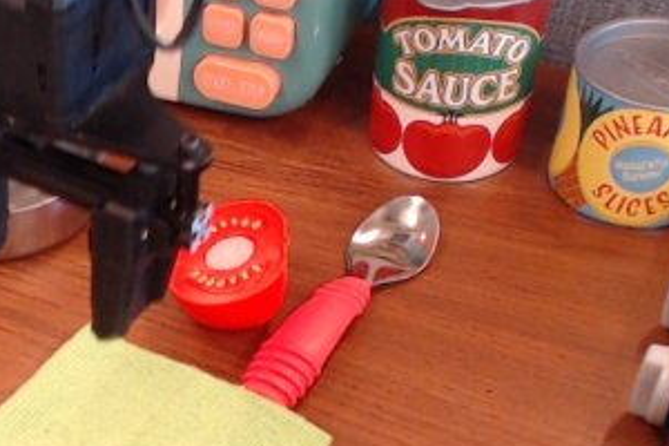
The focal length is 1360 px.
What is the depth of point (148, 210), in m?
0.35
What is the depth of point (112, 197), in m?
0.35
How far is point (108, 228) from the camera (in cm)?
35.7
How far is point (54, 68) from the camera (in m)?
0.34
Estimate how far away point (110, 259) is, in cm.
36.4
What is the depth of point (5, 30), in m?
0.34
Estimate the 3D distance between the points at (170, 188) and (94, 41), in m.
0.04
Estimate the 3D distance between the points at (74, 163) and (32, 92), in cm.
2.8
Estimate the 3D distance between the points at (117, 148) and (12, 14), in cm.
4.2
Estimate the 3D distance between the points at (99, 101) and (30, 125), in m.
0.02
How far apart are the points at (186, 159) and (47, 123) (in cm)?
3.9
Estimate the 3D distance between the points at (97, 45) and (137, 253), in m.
0.05
